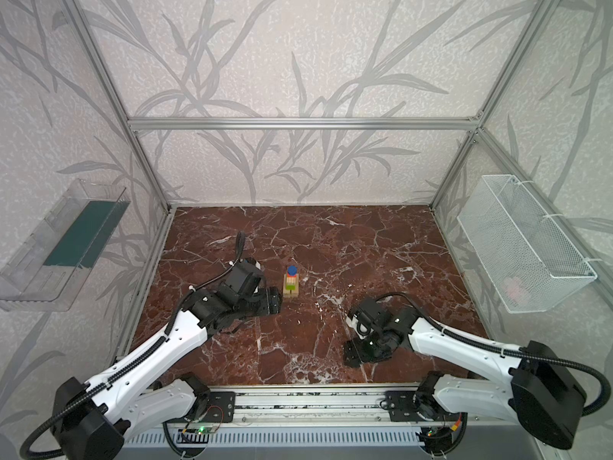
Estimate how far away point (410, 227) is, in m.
1.168
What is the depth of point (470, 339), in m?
0.502
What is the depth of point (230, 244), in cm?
111.1
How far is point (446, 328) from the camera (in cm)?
53.8
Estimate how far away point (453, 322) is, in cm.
91.0
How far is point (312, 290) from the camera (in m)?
0.983
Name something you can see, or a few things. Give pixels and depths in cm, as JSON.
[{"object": "wide striped wood block", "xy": [291, 280], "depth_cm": 92.2}, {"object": "aluminium base rail", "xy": [331, 407], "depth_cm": 76.5}]
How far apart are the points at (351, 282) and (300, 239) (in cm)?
26.6
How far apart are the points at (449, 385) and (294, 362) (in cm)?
40.0
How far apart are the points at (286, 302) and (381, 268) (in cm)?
37.2
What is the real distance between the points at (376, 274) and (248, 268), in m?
0.589
